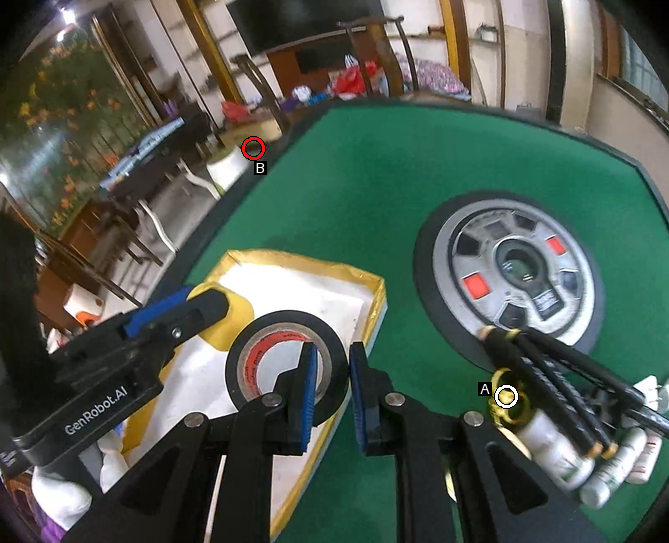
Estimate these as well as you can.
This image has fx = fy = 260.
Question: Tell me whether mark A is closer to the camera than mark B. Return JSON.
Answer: {"estimate": true}

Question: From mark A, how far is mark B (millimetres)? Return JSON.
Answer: {"estimate_mm": 2685}

